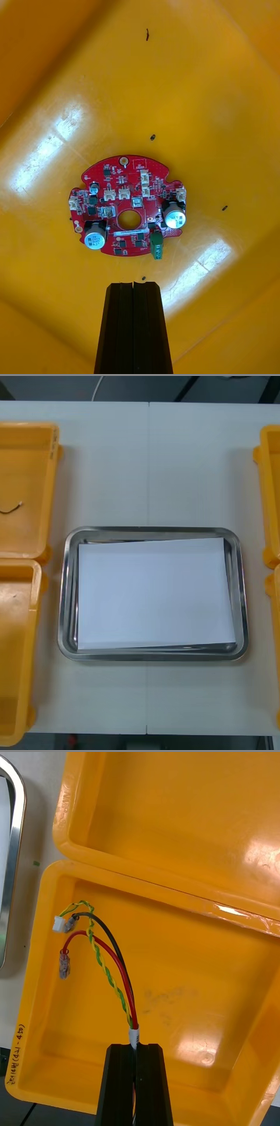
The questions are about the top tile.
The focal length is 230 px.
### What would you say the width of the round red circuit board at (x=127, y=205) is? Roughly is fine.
about 0.09 m

